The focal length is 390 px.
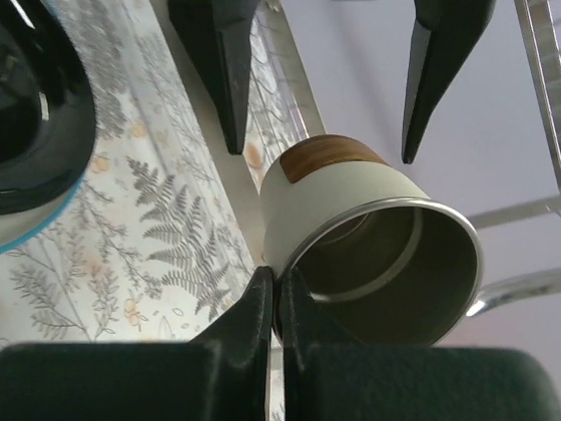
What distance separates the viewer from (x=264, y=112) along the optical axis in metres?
0.595

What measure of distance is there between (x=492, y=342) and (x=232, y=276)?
511mm

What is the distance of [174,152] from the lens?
37.1cm

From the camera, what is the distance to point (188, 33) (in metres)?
0.187

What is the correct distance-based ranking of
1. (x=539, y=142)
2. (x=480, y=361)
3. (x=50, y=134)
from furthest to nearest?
(x=539, y=142)
(x=50, y=134)
(x=480, y=361)

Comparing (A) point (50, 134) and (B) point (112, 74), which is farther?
(B) point (112, 74)

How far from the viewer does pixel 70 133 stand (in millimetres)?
211

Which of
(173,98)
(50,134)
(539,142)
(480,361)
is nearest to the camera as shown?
(480,361)

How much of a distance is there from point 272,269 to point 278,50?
0.502m

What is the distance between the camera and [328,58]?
66.2 centimetres

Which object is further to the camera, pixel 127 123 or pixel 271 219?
pixel 127 123

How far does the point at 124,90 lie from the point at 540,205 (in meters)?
0.483

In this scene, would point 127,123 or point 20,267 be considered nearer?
point 20,267

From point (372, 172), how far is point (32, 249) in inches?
7.82

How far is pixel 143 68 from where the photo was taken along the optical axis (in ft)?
1.192

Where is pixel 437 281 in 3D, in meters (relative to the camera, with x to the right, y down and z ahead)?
(0.064, 0.029, 0.159)

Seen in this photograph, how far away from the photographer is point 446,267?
0.510 feet

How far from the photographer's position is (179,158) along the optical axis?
1.231ft

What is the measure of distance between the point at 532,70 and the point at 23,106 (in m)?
0.522

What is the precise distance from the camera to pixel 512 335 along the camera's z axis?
64.5 cm

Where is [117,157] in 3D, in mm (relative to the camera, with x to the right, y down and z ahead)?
(-126, -40, 305)

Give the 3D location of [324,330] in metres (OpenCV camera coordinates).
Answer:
(0.009, 0.026, 0.084)

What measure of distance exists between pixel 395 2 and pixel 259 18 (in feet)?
0.703
